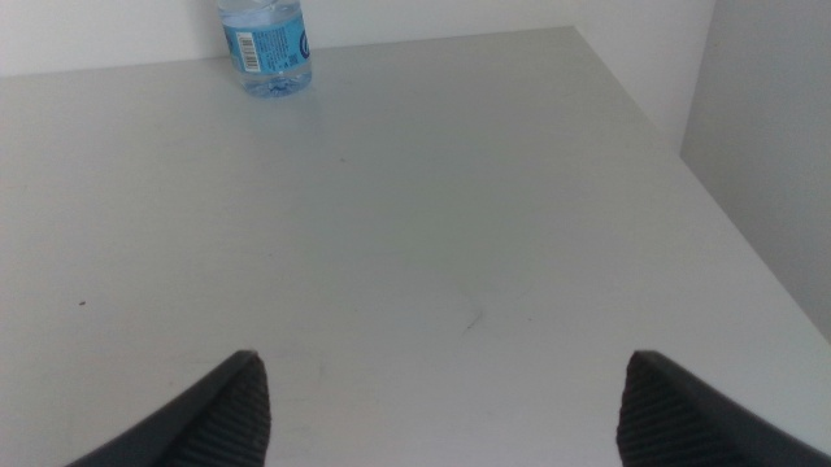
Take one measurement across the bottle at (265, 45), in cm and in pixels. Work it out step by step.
Real span ~ 6.5 cm
Edges: (230, 52), (306, 37)
Span in the image = sqrt((306 - 230)**2 + (52 - 37)**2) = 77 px
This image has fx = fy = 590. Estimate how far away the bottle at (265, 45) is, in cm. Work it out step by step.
Depth = focal length * real span / span in the image = 590 * 6.5 / 77 = 49.8 cm
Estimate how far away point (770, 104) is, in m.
0.55
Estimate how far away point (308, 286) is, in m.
0.33
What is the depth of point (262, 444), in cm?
11.5
